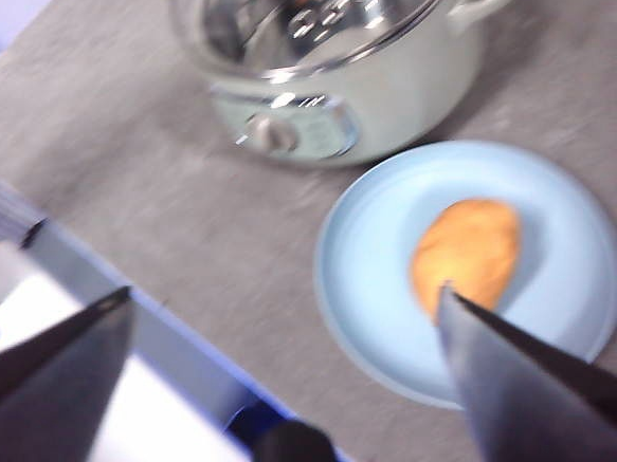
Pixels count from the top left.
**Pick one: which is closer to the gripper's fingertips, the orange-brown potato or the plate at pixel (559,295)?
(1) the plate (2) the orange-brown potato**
(2) the orange-brown potato

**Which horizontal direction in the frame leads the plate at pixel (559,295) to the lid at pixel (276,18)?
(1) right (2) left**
(2) left

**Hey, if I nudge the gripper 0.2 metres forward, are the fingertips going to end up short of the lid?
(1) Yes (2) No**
(1) Yes

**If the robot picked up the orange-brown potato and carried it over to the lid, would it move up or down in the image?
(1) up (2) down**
(1) up

